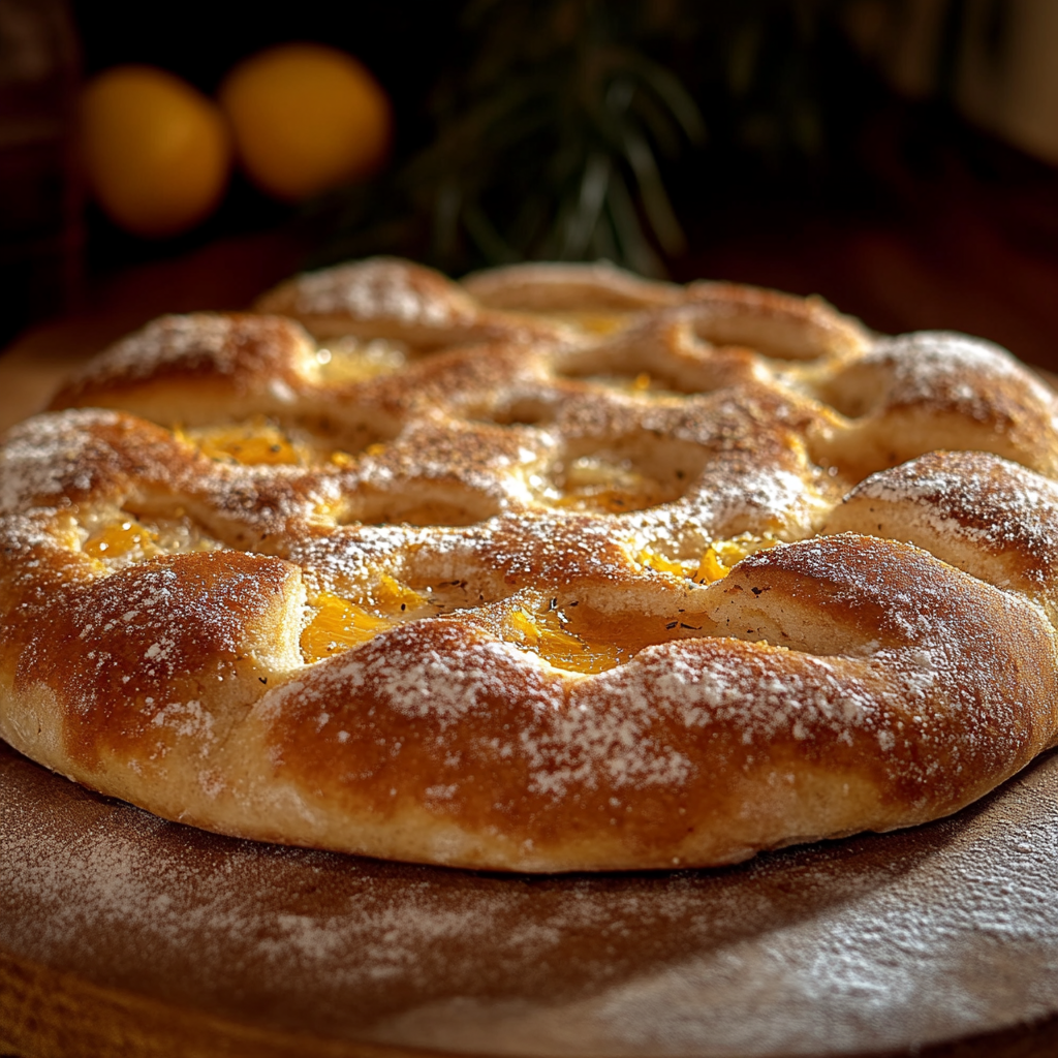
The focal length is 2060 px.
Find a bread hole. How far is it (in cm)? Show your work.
Position in the image: (620, 475)
Endpoints: (537, 486), (705, 463)
Size in pixels = sqrt((705 - 537)^2 + (486 - 463)^2) = 170 px
Actual size ≈ 4.5 cm
Depth = focal length * actual size / size in pixels = 2060 * 4.5 / 170 = 54.5 cm
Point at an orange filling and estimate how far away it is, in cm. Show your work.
Position in the image: (582, 636)
Endpoints: (508, 630), (662, 642)
Size in pixels = sqrt((662 - 508)^2 + (642 - 630)^2) = 154 px
Actual size ≈ 3.6 cm
Depth = focal length * actual size / size in pixels = 2060 * 3.6 / 154 = 48.2 cm
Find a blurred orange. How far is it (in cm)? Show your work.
Position in the image: (307, 119)
Endpoints: (220, 91), (387, 144)
Size in pixels = sqrt((387 - 220)^2 + (144 - 91)^2) = 175 px
Actual size ≈ 7.1 cm
Depth = focal length * actual size / size in pixels = 2060 * 7.1 / 175 = 83.6 cm
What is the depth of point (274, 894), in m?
0.43
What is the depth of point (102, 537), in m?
0.52
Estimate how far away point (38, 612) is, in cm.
48.2
